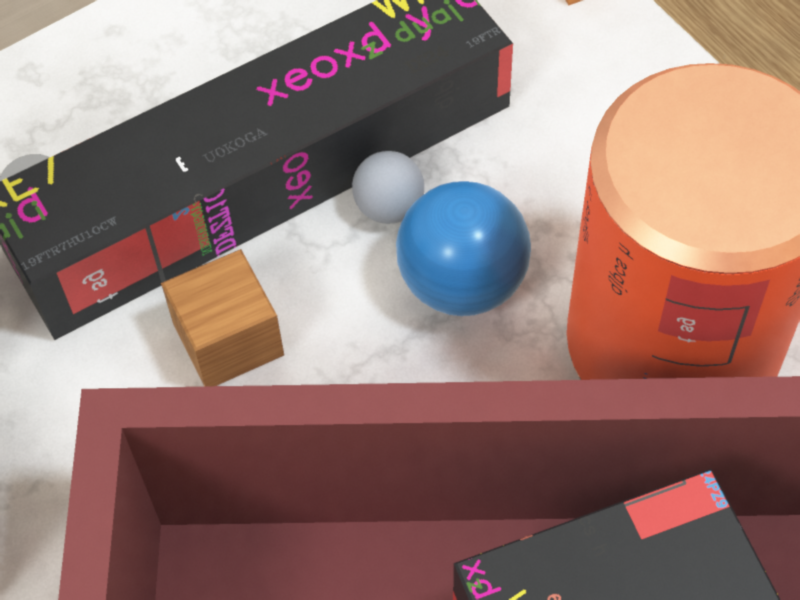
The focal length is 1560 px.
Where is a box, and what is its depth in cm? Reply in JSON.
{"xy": [246, 152], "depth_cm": 53.8}
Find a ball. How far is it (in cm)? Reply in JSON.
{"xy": [463, 248], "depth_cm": 51.1}
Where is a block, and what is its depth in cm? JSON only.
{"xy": [224, 318], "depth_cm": 51.5}
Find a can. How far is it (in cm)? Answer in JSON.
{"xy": [690, 229], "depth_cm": 43.2}
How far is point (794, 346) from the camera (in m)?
0.54
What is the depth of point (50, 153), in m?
0.59
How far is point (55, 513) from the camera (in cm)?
51.2
